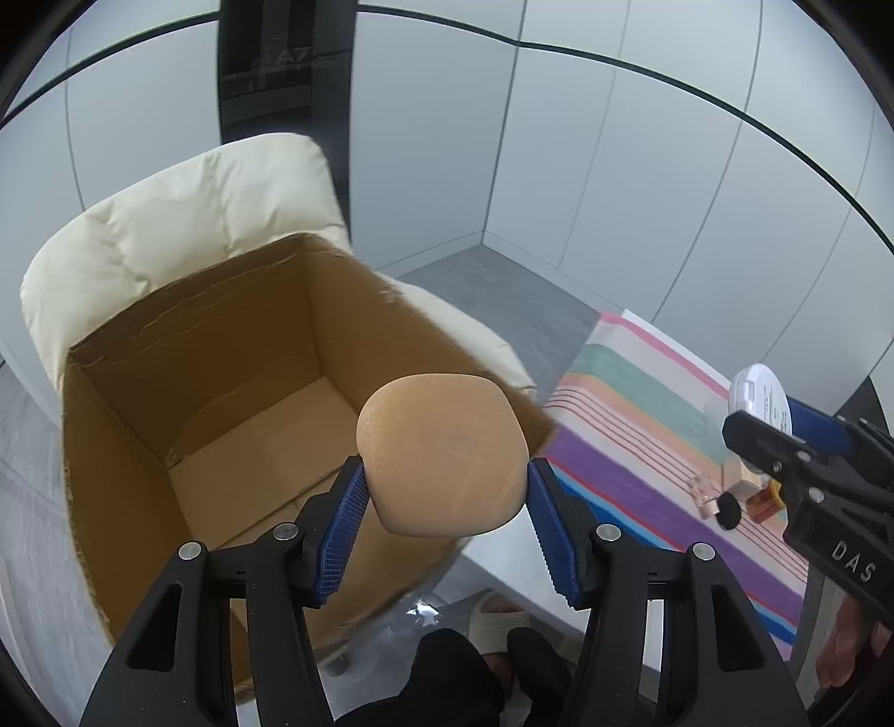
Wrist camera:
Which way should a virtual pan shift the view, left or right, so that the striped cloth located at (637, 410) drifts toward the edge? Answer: left
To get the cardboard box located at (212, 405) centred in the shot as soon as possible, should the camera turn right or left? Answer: left
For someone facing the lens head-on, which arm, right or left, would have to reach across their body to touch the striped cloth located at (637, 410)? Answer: right
